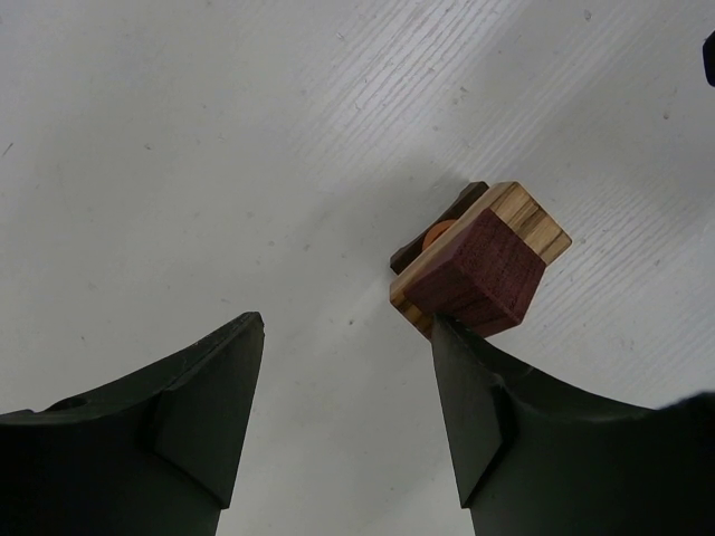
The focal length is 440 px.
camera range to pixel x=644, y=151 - 219 mm
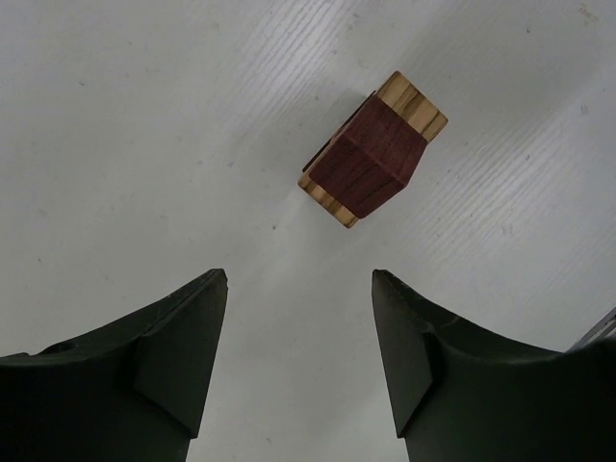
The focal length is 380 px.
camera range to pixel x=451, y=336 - 80 mm
